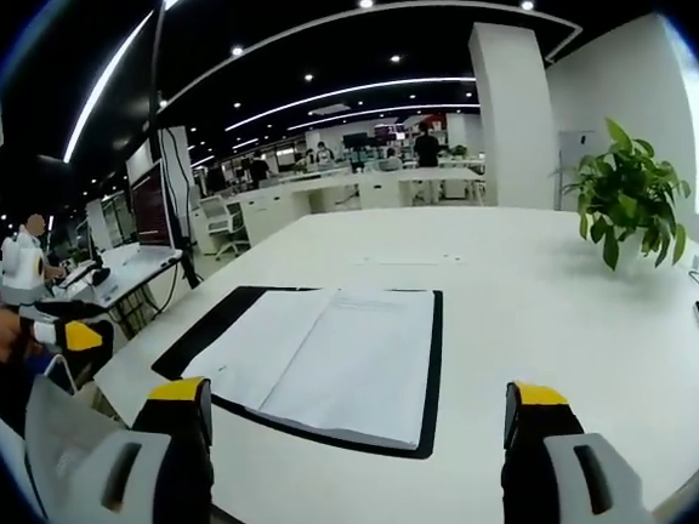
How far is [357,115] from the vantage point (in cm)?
568.6

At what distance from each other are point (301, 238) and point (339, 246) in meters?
0.222

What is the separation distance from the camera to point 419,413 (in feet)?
0.747

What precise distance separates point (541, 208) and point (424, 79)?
3.508 metres

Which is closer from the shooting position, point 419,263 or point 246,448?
point 246,448

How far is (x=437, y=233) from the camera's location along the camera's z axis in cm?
76.3

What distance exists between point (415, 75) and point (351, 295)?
526.5cm

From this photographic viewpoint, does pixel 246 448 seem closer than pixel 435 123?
Yes

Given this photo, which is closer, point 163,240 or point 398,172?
point 163,240

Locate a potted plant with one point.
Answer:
(623, 195)

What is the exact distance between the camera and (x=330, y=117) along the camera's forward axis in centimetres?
564.9

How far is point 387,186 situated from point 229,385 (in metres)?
2.327

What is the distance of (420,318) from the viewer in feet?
1.261

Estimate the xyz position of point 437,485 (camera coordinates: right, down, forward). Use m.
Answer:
(0.079, 0.201, 0.155)

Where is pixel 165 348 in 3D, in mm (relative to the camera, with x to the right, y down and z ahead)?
(-380, 172, 406)

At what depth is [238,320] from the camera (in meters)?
0.470

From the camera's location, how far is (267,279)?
63.6cm

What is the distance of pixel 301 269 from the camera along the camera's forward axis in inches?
25.87
